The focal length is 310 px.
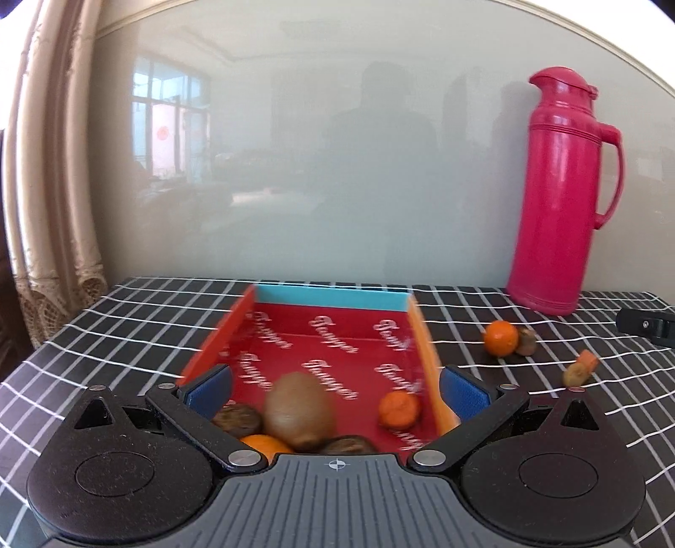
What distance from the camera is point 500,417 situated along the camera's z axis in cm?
7.4

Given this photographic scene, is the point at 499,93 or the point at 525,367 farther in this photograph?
the point at 499,93

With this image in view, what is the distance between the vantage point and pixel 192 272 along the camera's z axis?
542mm

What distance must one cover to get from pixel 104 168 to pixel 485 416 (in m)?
0.70

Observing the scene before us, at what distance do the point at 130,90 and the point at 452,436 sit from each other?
0.69 meters

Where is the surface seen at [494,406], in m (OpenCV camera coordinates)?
(0.046, 0.034, 0.079)

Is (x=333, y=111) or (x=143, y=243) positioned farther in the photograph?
(x=143, y=243)

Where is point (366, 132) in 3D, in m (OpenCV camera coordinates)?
(0.045, -0.246, 0.444)

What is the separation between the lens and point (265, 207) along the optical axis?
497mm

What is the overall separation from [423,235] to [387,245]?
0.06 meters

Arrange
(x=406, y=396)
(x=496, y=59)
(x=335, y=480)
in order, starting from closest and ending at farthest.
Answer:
(x=335, y=480) → (x=406, y=396) → (x=496, y=59)

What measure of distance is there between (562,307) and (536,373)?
18.6 cm

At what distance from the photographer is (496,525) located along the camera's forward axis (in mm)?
38

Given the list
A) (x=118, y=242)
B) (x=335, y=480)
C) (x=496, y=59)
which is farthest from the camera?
(x=118, y=242)

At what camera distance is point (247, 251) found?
20.66 inches

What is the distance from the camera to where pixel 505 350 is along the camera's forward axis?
11.69 inches

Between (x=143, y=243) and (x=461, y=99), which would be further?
(x=143, y=243)

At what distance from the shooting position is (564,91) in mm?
299

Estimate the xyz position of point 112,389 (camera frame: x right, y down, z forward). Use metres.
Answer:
(-0.214, 0.094, 0.231)

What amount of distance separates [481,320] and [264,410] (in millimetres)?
314

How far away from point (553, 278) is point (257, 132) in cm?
51.3

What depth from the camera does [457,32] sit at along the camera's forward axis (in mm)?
360

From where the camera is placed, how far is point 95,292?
1.605ft
